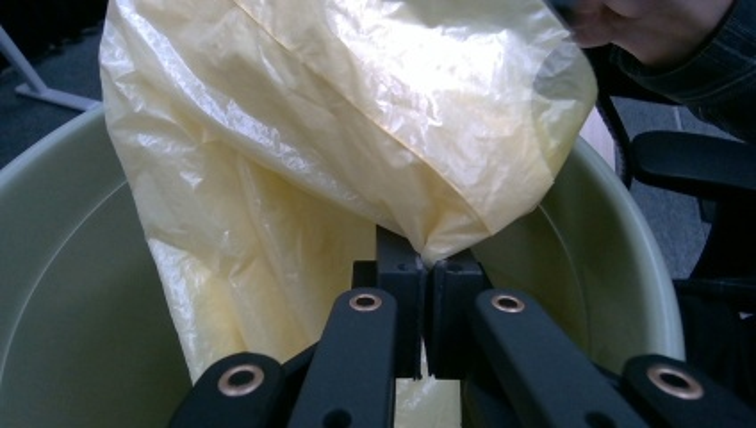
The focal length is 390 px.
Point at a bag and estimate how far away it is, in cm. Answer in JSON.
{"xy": [339, 134], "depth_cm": 8.8}
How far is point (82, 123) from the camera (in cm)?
15.5
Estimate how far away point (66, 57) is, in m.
2.002
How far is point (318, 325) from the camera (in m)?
0.128
